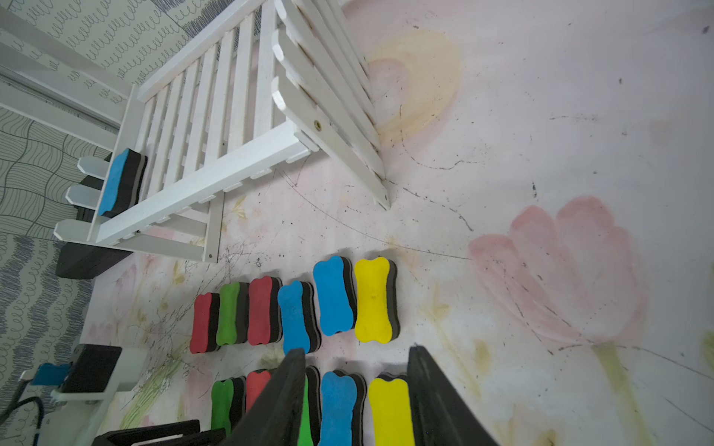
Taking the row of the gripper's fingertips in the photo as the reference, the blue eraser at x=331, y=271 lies above it.
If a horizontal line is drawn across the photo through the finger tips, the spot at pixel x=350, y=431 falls below it.
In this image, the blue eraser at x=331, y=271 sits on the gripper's left.
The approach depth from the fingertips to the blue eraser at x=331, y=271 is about 15.0cm.
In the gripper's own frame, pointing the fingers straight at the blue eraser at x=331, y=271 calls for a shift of 2.5cm left and 7.7cm down.
